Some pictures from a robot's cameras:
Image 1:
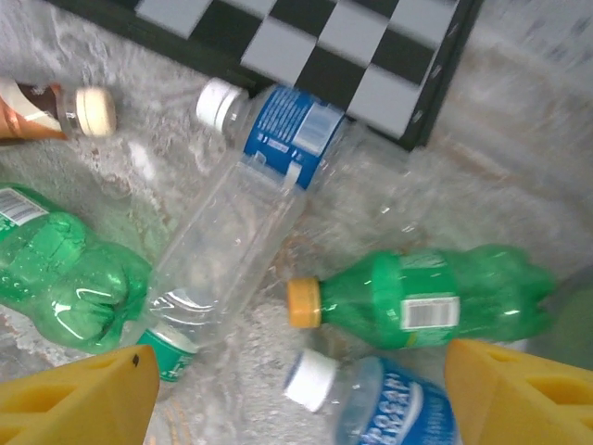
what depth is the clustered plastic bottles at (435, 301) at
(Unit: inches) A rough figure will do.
8

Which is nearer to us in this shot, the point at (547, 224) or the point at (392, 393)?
point at (392, 393)

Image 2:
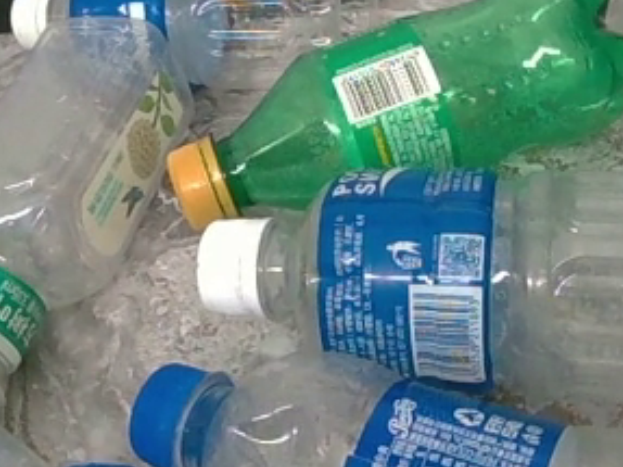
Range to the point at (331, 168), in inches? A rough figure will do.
11

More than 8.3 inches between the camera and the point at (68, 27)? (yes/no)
Yes.

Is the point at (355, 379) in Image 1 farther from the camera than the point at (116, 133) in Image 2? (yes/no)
No.

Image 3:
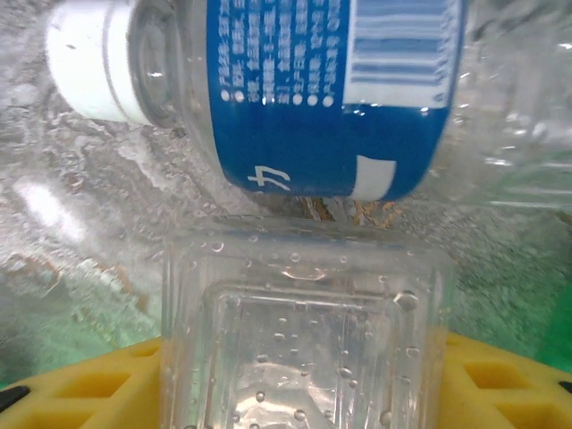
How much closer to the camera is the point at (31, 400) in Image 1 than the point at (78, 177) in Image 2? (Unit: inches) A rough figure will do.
9

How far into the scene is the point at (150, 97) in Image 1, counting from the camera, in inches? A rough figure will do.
11

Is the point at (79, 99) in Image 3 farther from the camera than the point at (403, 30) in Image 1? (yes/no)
No.

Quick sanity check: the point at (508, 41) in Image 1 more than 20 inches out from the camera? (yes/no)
No.

